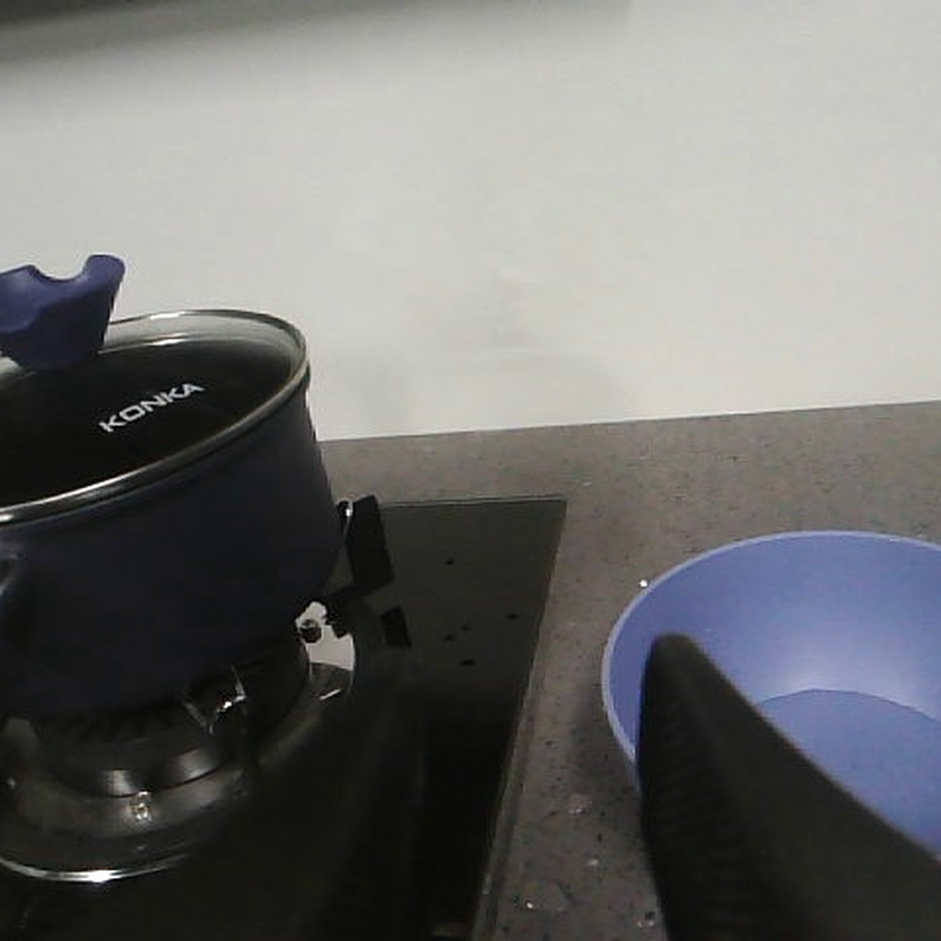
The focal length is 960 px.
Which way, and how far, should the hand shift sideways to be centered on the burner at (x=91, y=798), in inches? Left by 6.6 in
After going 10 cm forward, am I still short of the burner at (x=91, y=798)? Yes
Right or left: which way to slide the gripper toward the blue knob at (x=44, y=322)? Left
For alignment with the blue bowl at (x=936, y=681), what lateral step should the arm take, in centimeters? Right by 14.5 cm
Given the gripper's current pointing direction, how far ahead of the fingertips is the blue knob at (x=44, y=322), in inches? 9.0 in
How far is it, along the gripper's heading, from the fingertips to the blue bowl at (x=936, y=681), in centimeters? 19.5 cm
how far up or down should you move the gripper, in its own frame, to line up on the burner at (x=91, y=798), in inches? Down by 7.1 in
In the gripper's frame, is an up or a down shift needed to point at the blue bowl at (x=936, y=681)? Down
